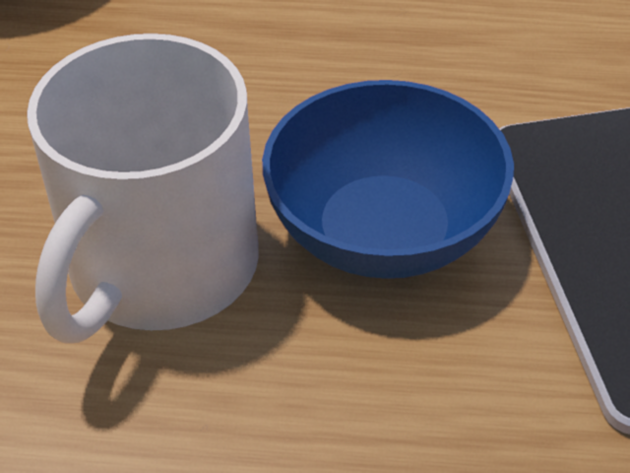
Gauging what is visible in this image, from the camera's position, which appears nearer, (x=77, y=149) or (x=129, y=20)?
(x=77, y=149)

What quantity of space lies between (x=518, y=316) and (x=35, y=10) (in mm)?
296

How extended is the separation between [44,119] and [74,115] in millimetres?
23

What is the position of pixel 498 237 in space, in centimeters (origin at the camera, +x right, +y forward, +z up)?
(7.5, 47.1, -0.1)

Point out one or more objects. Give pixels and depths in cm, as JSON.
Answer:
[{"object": "bowl", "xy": [387, 176], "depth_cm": 49.0}]

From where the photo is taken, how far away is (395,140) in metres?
0.490

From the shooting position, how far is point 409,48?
55.4 cm

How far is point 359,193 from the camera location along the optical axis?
1.586 feet

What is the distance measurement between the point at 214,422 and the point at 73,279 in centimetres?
8.3

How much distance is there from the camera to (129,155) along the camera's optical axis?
47.1 centimetres

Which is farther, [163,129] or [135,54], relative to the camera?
[163,129]

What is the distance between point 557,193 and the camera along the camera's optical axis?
476 millimetres

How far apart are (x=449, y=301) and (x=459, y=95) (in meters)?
0.123

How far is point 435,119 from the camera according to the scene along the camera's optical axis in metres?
0.482

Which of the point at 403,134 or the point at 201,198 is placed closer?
the point at 201,198

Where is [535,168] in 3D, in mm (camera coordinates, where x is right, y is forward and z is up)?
(93, 486, 29)

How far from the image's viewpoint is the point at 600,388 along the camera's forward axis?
0.412 metres

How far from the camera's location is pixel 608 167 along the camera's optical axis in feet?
1.594
